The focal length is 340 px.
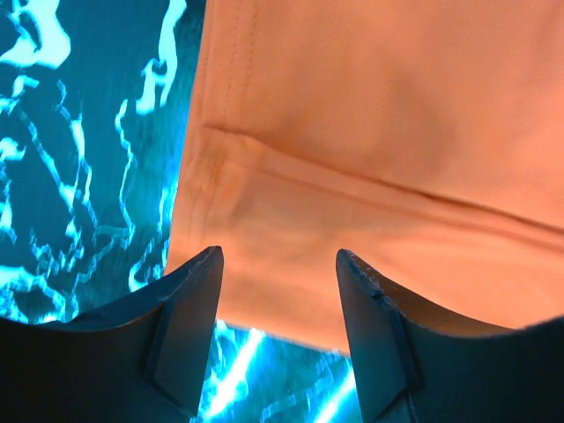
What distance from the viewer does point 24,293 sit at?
202mm

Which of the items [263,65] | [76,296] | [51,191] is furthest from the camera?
[76,296]

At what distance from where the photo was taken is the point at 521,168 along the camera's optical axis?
148 millimetres

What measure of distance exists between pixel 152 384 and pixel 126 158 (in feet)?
0.394

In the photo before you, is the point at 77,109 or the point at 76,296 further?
the point at 76,296

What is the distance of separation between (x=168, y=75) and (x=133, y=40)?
0.77 inches

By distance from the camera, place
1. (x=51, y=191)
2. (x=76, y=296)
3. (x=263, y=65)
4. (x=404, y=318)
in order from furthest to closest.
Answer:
(x=76, y=296) → (x=51, y=191) → (x=263, y=65) → (x=404, y=318)

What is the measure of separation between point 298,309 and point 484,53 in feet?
0.470

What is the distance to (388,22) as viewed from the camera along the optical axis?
0.132 meters

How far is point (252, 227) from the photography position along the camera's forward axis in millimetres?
170

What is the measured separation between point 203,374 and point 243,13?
0.137 metres

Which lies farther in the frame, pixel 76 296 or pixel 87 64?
pixel 76 296

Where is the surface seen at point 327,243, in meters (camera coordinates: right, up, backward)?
(0.022, -0.014, -0.170)

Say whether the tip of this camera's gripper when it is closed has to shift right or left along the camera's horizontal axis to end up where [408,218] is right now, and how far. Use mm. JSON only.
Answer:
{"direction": "right", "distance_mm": 61}

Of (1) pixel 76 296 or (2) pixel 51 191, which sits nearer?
(2) pixel 51 191

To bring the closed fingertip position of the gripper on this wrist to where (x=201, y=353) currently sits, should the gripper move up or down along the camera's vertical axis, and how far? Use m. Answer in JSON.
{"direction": "down", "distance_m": 0.028}

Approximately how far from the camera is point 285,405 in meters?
0.219

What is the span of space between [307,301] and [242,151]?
0.085 metres

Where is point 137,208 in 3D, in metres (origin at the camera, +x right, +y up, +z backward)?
(-0.074, 0.003, -0.173)

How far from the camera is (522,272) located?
0.542 feet

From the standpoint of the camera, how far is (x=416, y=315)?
0.255ft

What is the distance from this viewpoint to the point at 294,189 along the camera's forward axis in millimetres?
159

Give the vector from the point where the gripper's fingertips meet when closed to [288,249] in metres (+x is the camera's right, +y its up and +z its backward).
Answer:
(0.005, 0.002, -0.024)

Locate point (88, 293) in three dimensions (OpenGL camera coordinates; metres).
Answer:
(-0.113, -0.046, -0.198)

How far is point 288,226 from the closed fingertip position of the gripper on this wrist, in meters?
0.024

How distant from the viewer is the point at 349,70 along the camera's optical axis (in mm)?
140

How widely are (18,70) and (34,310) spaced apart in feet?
0.453
